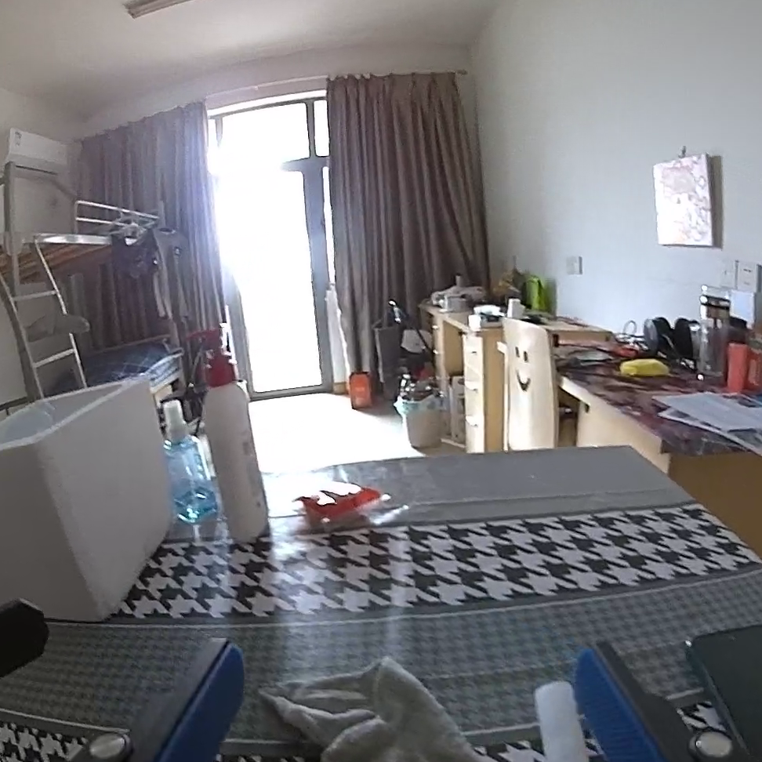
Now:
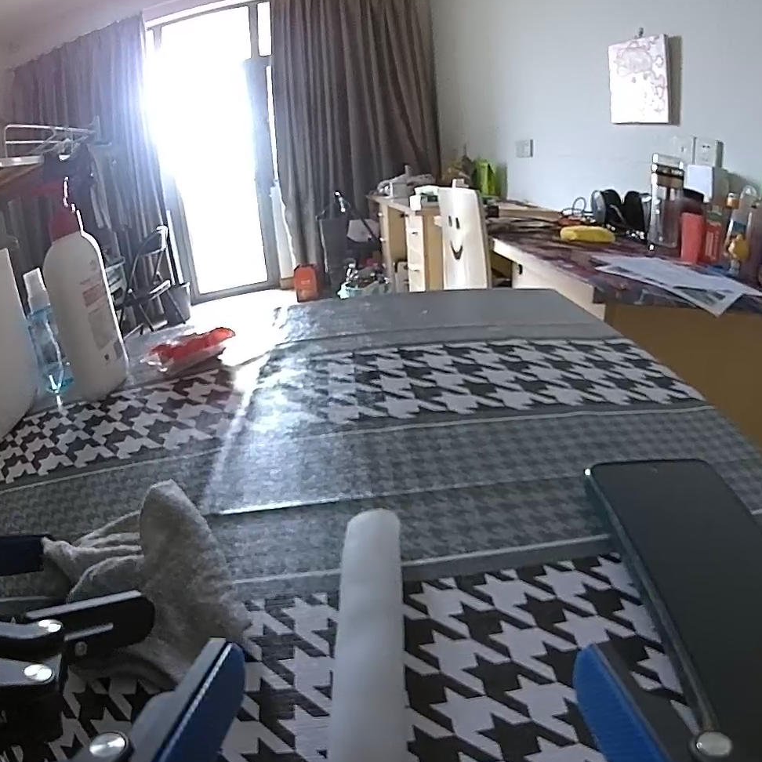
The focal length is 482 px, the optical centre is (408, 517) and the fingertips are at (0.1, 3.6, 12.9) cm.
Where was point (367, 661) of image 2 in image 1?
out of view
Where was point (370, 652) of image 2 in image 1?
out of view
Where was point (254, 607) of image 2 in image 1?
[479, 752]
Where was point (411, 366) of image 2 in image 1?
[538, 541]
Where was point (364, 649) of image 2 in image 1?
out of view
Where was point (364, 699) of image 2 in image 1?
out of view
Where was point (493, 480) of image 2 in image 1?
[623, 651]
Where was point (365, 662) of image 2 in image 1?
out of view
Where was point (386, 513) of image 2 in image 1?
[563, 683]
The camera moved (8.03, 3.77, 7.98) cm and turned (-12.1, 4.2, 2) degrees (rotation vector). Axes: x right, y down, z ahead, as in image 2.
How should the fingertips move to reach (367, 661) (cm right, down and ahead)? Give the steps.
Same point in image 1: out of view, so can't triangulate
Estimated depth ≈ 14.4 cm
Right of the camera = (x - centre x) · depth / focal length = (367 - 408) · 14.4 / 482 = -1.2 cm
Down from the camera = (y - centre y) · depth / focal length = (661 - 517) · 14.4 / 482 = 4.3 cm
From the fingertips = (right, down, depth) - fingertips = (-1.2, 4.3, 14.4) - (0.1, 3.6, 12.9) = (-1.3, 0.7, 1.5) cm
If I closed now, would that point be between the fingertips? maybe
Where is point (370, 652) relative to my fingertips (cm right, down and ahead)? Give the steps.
Same point in image 1: out of view, so can't triangulate
Estimated depth ≈ 14.7 cm
Right of the camera = (x - centre x) · depth / focal length = (370 - 408) · 14.7 / 482 = -1.2 cm
Down from the camera = (y - centre y) · depth / focal length = (652 - 517) · 14.7 / 482 = 4.1 cm
From the fingertips = (right, down, depth) - fingertips = (-1.2, 4.1, 14.7) - (0.1, 3.6, 12.9) = (-1.3, 0.5, 1.8) cm
If I closed now, would that point be between the fingertips? no
